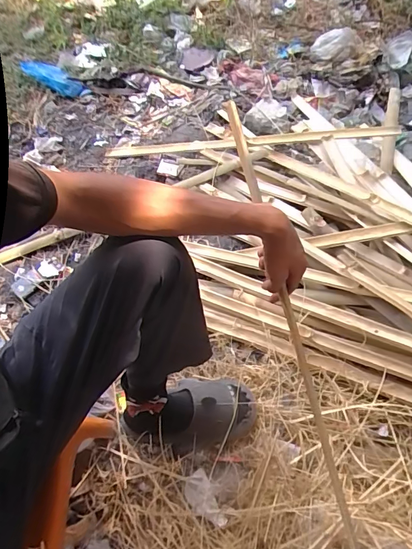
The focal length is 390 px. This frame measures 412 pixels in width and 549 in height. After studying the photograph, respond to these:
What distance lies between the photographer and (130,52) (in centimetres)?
145.5

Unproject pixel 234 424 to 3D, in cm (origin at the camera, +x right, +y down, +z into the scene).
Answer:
(5.9, 31.3, 82.1)

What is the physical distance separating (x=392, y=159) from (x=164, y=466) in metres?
1.12

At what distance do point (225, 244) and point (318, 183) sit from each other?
310 millimetres

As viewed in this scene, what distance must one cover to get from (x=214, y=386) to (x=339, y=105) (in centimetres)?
111.3

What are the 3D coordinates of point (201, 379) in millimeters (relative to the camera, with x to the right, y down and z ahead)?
(-10, 242, 906)

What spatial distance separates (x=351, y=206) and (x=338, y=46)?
30.69 inches

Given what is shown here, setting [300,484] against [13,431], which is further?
[300,484]

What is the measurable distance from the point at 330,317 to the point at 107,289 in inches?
22.97

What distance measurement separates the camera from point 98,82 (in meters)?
1.37

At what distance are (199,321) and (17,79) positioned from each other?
116.0 cm

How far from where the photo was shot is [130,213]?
1.557ft

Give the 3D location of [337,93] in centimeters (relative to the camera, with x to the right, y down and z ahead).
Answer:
(48.1, -66.2, 143.4)

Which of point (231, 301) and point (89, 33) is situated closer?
point (231, 301)

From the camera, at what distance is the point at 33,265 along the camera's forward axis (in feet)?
3.37

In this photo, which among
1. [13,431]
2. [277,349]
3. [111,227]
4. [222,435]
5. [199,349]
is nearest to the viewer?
[13,431]

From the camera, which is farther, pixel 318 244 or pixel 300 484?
pixel 318 244

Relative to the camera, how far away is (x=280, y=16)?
1.55 metres

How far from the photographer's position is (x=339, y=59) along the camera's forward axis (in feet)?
4.78

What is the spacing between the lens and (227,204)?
0.52 m

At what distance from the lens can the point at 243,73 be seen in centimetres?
145.5

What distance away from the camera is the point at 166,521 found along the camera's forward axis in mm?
709

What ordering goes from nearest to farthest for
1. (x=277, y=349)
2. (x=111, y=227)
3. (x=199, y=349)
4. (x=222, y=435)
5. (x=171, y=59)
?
(x=111, y=227)
(x=199, y=349)
(x=222, y=435)
(x=277, y=349)
(x=171, y=59)
